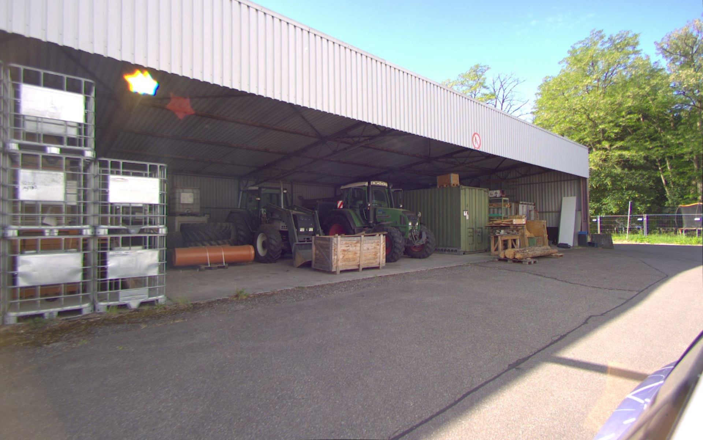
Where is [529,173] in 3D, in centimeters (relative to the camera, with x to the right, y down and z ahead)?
(1200, -270, 2388)

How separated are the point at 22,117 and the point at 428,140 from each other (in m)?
15.4

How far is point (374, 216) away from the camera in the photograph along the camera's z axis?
14143 millimetres

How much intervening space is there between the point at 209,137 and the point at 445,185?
33.7 ft

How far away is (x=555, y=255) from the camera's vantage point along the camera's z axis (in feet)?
47.2

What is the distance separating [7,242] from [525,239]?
17922 mm

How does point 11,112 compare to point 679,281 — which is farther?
point 679,281

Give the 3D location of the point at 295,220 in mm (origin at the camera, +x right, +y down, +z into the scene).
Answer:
(-1731, 140, 12207)

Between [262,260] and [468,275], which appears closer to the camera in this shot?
[468,275]

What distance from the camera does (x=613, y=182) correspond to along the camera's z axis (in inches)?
1143

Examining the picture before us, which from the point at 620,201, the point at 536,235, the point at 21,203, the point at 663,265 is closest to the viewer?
the point at 21,203

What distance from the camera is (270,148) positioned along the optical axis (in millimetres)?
17153

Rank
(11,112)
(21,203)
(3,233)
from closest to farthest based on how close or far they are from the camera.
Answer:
(3,233) < (11,112) < (21,203)

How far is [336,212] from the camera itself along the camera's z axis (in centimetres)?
1502

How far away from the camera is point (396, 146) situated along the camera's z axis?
1843 cm

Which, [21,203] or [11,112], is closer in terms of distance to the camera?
[11,112]

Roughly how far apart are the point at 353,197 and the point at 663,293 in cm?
936

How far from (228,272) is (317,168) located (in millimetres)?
12926

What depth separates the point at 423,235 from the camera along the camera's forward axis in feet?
44.1

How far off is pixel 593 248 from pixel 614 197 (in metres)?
14.3

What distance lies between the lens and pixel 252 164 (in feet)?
64.3

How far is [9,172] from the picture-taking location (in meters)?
5.25

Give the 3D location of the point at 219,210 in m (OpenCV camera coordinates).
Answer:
(-7.46, -0.31, 21.29)
